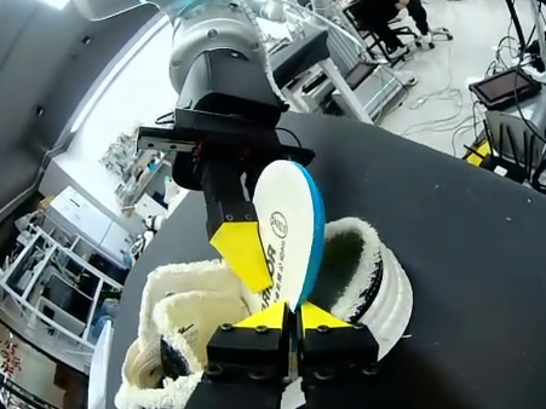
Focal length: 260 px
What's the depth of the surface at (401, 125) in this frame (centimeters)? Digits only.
141.9
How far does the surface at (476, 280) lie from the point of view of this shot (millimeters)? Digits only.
99
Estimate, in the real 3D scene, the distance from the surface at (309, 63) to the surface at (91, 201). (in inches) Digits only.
166.6
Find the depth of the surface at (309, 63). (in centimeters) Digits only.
115.8
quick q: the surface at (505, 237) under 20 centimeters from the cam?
yes
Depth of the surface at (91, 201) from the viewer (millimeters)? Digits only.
3654
